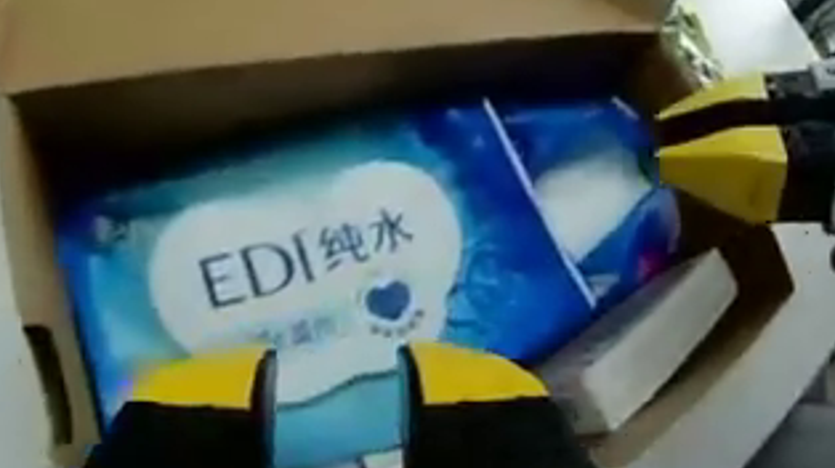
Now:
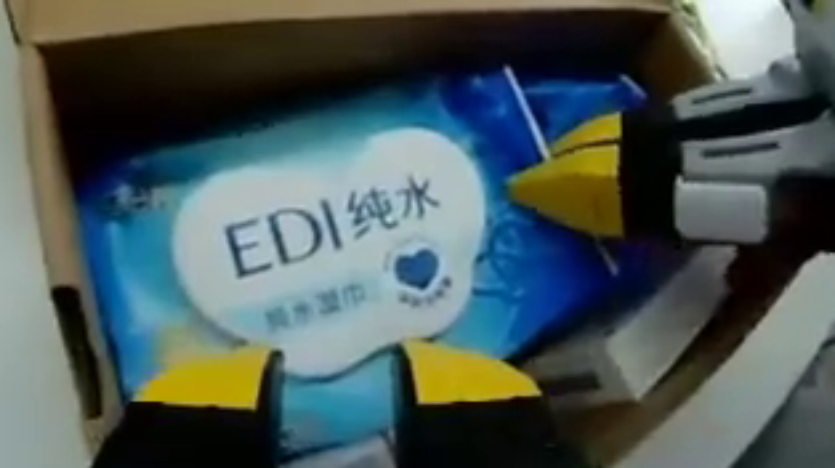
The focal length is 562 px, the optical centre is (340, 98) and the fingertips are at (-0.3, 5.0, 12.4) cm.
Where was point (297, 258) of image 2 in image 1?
[270, 291]
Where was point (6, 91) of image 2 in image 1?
out of view
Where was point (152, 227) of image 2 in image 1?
[130, 259]
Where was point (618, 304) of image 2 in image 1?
[599, 331]
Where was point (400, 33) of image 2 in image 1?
[379, 67]
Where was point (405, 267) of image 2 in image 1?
[377, 299]
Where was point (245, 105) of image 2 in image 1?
[221, 141]
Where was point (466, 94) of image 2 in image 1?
[443, 126]
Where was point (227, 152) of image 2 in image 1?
[202, 189]
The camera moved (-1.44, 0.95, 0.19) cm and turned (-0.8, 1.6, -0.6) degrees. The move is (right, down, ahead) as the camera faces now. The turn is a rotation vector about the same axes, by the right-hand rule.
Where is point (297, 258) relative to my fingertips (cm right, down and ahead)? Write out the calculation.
Same point in image 1: (270, 291)
Lens distortion: small
Corrected for the turn = (270, 291) rotated by (0.8, -1.6, 0.6) degrees = (252, 282)
Parallax in x = 252 - 297 = -45 px
Pixels from centre = 252 - 340 = -88 px
Depth = (focal length * move right - pixels from centre * move ahead) / parallax = (562 * (-1.44) - (-88) * 0.19) / (-45) = (-809.28 - (-16.72)) / (-45) = -792.56 / (-45) = 17.6 cm
Right of the camera ≈ -1.4 cm
Down from the camera ≈ 5.2 cm
Offset = (right, down, depth) - fingertips = (-1.4, 5.2, 17.6) - (-0.3, 5.0, 12.4) = (-1.1, 0.2, 5.2) cm
Between the fingers? no
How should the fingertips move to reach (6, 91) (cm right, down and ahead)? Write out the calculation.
Same point in image 1: out of view, so can't triangulate
Depth by eye ≈ 20.6 cm
Right of the camera ≈ -14.0 cm
Down from the camera ≈ -0.3 cm
Offset = (right, down, depth) - fingertips = (-14.0, -0.3, 20.6) - (-0.3, 5.0, 12.4) = (-13.7, -5.3, 8.2) cm
Between the fingers? no
